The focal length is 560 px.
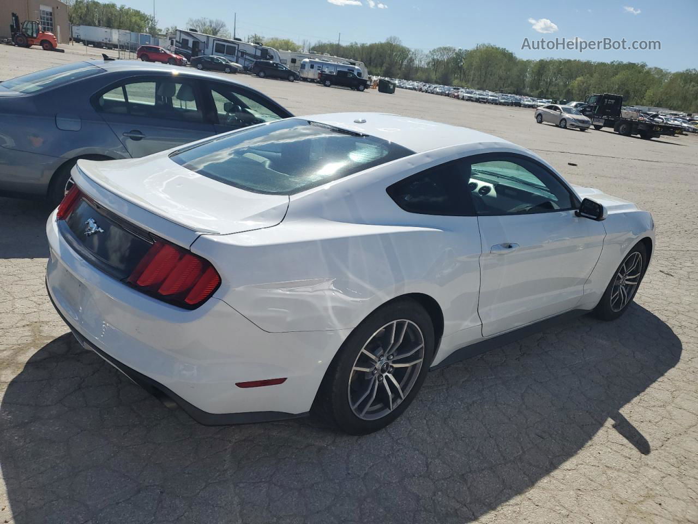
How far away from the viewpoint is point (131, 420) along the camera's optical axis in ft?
9.23

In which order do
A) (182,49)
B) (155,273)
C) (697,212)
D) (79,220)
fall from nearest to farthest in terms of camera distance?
(155,273)
(79,220)
(697,212)
(182,49)

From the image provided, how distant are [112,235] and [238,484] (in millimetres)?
1255

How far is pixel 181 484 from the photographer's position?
2443mm

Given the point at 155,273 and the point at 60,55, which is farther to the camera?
the point at 60,55

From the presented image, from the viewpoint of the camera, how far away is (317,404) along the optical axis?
2715 mm

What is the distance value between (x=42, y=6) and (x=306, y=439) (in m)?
77.0

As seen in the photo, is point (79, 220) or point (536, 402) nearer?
point (79, 220)

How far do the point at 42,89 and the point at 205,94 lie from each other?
156cm

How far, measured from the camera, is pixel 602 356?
4.27 m

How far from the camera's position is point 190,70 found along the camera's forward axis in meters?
6.33

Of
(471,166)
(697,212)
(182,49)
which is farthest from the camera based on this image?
(182,49)

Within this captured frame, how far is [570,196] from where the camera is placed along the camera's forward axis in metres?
4.01

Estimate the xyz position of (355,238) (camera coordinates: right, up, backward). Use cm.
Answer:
(3, 11, -257)

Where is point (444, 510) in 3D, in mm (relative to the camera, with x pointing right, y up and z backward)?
(433, -1128, -2529)

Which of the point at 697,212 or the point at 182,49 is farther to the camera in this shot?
the point at 182,49

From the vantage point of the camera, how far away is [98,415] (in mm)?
2805

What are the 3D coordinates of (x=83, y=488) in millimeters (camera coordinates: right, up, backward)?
(-1113, -951, -2332)

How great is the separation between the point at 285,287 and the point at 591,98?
42.1 metres

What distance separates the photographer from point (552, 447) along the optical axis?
3100mm

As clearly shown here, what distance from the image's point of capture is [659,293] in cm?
595

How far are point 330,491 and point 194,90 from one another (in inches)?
185

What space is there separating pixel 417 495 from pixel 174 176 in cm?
200
